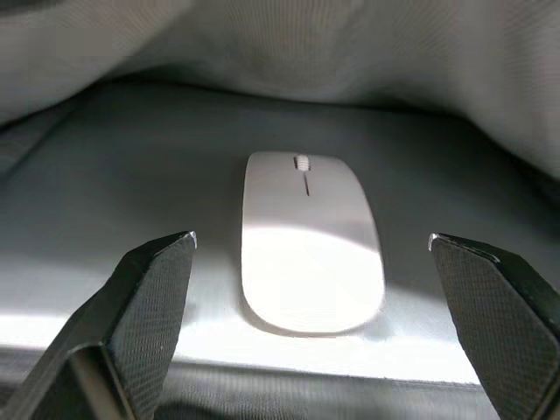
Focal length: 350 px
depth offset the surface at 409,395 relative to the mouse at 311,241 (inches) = -1.0
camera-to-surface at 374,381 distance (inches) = 4.4
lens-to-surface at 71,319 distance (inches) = 2.5
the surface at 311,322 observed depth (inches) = 4.5
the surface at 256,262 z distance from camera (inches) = 4.9
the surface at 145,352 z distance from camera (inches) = 2.6
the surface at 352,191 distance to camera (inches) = 6.4
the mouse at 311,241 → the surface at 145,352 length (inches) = 3.1
